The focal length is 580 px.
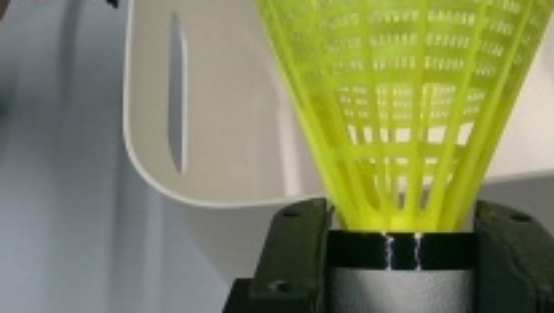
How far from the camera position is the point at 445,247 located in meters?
0.09

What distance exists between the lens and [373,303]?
0.09m

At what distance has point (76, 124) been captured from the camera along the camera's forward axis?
393mm

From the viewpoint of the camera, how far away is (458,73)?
8.5 cm

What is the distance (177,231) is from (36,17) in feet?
0.69

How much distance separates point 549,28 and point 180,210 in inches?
11.37

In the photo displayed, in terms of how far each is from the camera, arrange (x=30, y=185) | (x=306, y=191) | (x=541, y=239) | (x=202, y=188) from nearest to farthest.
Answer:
(x=541, y=239), (x=202, y=188), (x=306, y=191), (x=30, y=185)

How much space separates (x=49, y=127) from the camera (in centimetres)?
39.5

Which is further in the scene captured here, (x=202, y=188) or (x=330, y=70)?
(x=202, y=188)

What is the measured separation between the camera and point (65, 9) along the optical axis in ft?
1.47

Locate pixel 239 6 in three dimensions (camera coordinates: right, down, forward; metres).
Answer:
(-0.020, -0.083, 0.336)

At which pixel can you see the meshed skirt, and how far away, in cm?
[416,30], 8.4 cm

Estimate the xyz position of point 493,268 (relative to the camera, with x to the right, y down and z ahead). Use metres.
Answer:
(0.033, 0.017, 0.083)

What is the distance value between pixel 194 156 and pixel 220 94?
0.07 meters

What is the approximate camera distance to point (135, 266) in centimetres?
33.3

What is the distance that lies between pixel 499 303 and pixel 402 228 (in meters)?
0.02

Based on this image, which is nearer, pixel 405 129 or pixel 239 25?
pixel 405 129

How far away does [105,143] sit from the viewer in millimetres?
383
